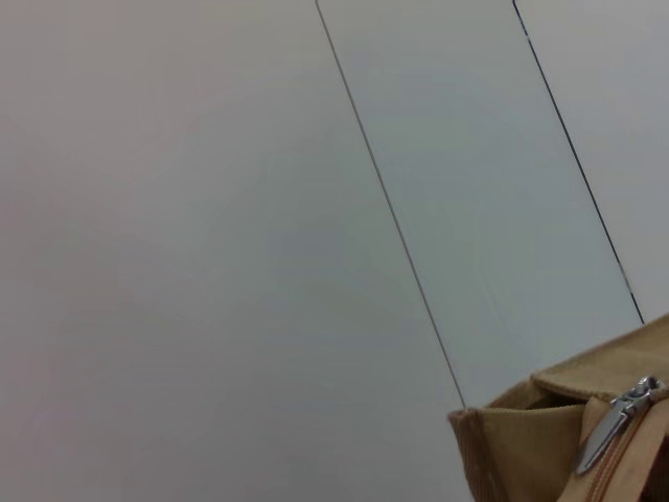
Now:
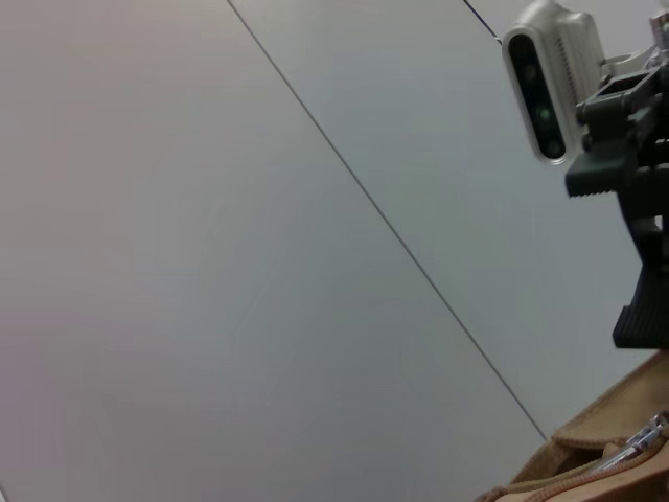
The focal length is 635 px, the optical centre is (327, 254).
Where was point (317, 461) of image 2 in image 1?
[248, 365]
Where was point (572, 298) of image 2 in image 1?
[516, 280]
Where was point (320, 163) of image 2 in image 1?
[321, 79]
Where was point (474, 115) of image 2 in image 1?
[475, 80]
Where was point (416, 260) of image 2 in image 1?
[387, 203]
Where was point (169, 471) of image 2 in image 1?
[103, 336]
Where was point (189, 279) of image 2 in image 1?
[165, 155]
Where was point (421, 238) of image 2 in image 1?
[398, 184]
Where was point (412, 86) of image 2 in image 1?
[426, 32]
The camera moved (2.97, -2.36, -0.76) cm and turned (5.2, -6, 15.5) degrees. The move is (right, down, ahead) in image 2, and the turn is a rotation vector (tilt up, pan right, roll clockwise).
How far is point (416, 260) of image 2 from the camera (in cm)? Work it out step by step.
In image 1: (387, 203)
Lens distortion: small
Corrected for the turn = (387, 203) rotated by (-5.2, 6, -15.5) degrees = (446, 236)
Disparity in x = 446 − 416 = 30 px
Pixels from centre = 446 − 327 = 119 px
Depth = (focal length × move right − pixels from centre × move ahead) / disparity = (635 × 2.97 − 119 × (-0.76)) / 30 = (1885.95 − (-90.44)) / 30 = 1976.39 / 30 = 65.9 cm
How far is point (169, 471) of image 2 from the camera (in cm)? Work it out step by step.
In image 1: (103, 336)
Lens distortion: small
Corrected for the turn = (103, 336) rotated by (-5.2, 6, -15.5) degrees = (208, 440)
Disparity in x = 208 − 169 = 39 px
Pixels from centre = 208 − 327 = -119 px
Depth = (focal length × move right − pixels from centre × move ahead) / disparity = (635 × 2.97 − (-119) × (-0.76)) / 39 = (1885.95 − 90.44) / 39 = 1795.51 / 39 = 46.0 cm
